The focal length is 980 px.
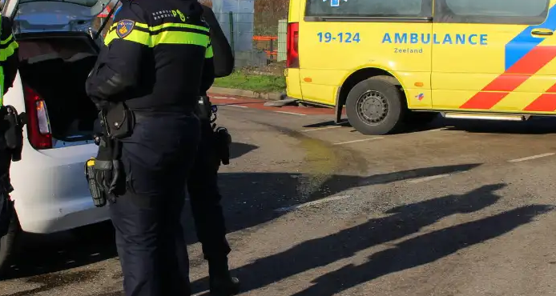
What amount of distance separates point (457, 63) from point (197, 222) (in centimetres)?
754

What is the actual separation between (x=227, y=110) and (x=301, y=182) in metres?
7.74

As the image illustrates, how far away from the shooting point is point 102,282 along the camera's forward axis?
5735mm

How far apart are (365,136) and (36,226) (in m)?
7.83

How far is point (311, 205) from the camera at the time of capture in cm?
811

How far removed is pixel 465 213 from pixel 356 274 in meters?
2.10

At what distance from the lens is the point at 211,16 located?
495cm

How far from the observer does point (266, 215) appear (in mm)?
7734

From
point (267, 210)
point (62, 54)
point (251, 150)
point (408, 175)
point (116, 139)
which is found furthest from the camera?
point (251, 150)

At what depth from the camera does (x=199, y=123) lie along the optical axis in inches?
169

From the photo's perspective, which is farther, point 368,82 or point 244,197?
point 368,82

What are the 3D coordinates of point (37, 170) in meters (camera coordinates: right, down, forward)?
(-1.36, 0.13, 5.48)

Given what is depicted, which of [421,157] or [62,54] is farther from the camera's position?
[421,157]

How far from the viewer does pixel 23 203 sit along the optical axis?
216 inches

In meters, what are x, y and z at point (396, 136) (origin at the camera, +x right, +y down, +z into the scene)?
(1.56, -0.15, 12.87)

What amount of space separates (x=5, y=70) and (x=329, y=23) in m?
8.83

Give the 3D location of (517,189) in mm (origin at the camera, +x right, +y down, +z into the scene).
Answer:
(2127, 365, 8793)

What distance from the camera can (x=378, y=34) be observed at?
41.4ft

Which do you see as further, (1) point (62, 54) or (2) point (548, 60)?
(2) point (548, 60)

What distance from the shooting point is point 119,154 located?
406cm

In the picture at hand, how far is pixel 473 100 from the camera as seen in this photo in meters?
12.3

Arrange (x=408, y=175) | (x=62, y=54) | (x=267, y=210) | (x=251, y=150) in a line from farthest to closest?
(x=251, y=150) → (x=408, y=175) → (x=267, y=210) → (x=62, y=54)

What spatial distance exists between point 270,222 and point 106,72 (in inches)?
144
